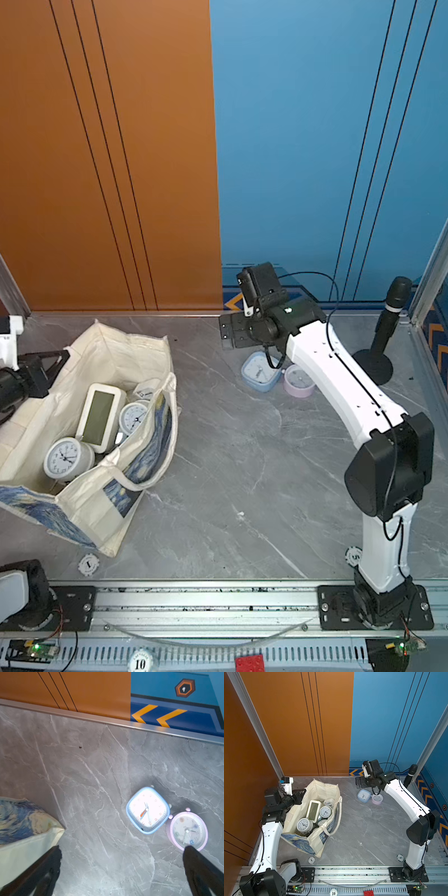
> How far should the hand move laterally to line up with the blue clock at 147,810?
It comes to 5.9 centimeters to the right.
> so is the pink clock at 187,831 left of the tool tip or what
no
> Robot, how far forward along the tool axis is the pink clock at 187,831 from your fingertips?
That'd be 15.2 centimeters.
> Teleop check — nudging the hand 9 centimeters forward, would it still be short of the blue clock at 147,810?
yes
